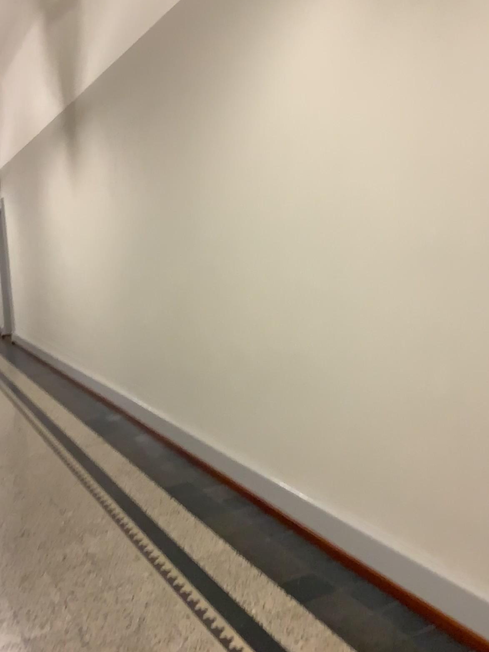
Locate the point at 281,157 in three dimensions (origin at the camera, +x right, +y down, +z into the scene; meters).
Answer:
(0.18, -0.82, 3.20)

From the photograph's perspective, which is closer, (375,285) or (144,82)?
(375,285)

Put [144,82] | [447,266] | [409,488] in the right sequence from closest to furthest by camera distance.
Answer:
[447,266], [409,488], [144,82]

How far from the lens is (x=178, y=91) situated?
4243 millimetres

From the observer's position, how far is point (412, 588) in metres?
2.60

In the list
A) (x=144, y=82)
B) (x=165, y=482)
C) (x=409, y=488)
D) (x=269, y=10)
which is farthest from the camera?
(x=144, y=82)

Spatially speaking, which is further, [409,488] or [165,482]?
[165,482]

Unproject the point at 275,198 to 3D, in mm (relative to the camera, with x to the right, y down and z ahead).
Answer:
(154, -639, 3284)

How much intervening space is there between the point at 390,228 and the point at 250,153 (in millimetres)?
1183

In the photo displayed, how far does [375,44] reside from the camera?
8.24 feet

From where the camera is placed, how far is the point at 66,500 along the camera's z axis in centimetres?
409

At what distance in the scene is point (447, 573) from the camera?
2441 mm

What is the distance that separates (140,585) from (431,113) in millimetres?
2314

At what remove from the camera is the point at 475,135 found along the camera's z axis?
6.98 feet

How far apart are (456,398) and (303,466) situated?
1175 millimetres

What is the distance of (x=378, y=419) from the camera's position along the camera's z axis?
2746 millimetres

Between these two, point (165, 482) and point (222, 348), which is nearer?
point (222, 348)

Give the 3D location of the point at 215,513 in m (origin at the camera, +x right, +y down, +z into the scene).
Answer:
(-0.16, 1.04, 3.74)

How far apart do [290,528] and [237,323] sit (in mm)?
1139

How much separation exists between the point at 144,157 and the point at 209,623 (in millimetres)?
3341

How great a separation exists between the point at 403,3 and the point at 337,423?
5.71 ft

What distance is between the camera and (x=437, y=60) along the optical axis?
2.23 meters

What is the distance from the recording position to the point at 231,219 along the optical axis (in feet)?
12.2
